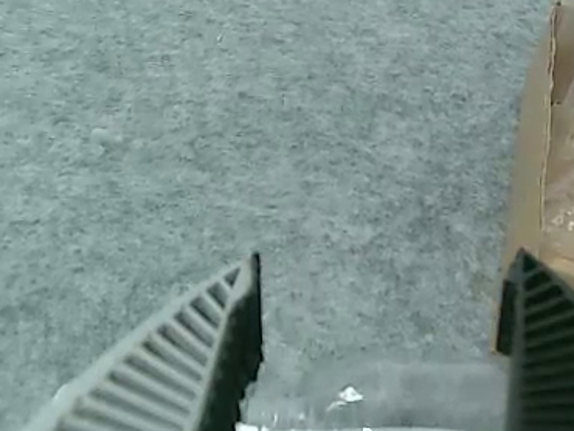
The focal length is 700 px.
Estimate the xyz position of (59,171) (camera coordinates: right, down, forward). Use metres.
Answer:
(-0.088, -0.017, 0.279)

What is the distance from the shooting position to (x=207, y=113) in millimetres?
307

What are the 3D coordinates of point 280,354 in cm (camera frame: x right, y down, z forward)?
(-0.2, 4.4, 22.9)

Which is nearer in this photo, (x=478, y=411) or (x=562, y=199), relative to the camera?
(x=478, y=411)

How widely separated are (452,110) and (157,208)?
0.143 metres

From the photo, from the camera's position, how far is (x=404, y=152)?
0.298m

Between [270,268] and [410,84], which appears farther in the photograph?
[410,84]

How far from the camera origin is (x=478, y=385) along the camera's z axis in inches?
8.83

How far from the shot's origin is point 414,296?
0.248 m

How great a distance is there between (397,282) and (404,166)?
61 millimetres

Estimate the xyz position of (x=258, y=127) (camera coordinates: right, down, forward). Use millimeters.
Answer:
(-12, -38, 303)

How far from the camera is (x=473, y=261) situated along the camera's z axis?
0.853ft

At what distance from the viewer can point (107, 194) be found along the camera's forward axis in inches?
10.69

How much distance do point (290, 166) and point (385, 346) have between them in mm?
89

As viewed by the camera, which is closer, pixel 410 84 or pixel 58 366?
pixel 58 366

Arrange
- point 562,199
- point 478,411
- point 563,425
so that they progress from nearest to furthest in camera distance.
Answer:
point 563,425
point 478,411
point 562,199

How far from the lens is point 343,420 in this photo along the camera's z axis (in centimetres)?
21.6

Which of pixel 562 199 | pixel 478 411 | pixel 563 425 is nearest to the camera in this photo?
pixel 563 425

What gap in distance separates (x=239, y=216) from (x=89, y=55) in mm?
123

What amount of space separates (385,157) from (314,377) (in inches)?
4.29

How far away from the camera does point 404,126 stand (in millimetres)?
310

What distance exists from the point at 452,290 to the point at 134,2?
0.225 metres

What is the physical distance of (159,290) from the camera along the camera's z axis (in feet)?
0.797
